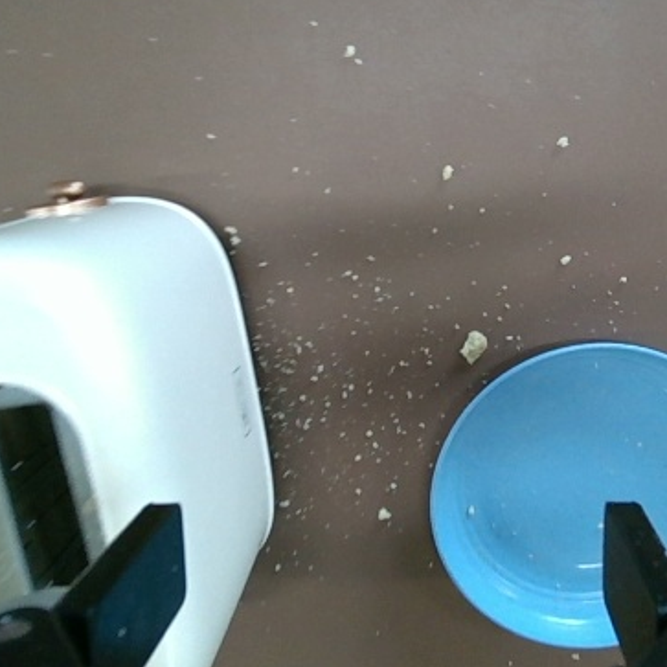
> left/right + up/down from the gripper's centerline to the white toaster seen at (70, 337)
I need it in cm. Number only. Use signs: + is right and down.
[-12.5, -2.2]
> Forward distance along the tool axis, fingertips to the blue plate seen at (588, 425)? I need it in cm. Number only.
26.4
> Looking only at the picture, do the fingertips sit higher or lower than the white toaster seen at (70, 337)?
lower
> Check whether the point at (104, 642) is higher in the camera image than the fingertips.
no
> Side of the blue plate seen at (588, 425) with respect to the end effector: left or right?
right
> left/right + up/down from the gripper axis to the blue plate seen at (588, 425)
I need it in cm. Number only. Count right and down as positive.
[9.9, 6.9]
